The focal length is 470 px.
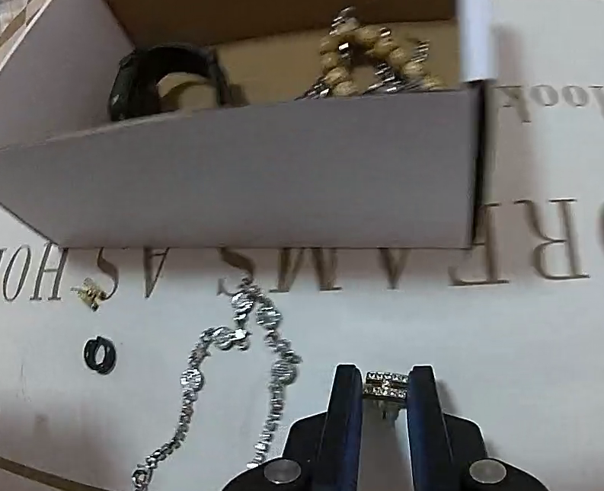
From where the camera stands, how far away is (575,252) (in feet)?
0.42

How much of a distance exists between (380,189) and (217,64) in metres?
0.11

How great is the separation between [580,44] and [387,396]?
0.17 m

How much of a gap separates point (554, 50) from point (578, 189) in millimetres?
73

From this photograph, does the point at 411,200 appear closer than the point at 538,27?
Yes

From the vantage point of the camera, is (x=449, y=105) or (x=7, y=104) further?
(x=7, y=104)

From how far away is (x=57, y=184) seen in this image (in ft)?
0.46

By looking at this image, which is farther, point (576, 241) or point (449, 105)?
point (576, 241)

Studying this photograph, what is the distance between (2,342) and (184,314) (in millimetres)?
106

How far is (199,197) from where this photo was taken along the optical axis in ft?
0.45

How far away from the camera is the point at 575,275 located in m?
0.13

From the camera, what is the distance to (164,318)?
163 mm

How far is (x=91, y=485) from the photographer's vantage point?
0.14m

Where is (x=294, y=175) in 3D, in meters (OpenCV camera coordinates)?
(-0.002, -0.018, 0.118)

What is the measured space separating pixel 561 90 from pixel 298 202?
4.58 inches

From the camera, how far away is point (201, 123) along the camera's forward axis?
0.337 ft

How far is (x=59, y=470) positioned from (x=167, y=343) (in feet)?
0.23

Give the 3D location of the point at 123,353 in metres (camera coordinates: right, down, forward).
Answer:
(-0.067, 0.039, 0.162)

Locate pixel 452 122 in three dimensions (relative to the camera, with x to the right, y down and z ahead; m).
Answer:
(0.030, -0.026, 0.091)

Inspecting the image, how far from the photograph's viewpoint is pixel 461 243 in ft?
0.45

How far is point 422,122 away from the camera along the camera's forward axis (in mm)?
92

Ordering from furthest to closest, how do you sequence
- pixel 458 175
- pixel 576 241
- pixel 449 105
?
1. pixel 576 241
2. pixel 458 175
3. pixel 449 105

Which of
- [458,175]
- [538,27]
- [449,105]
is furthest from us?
[538,27]
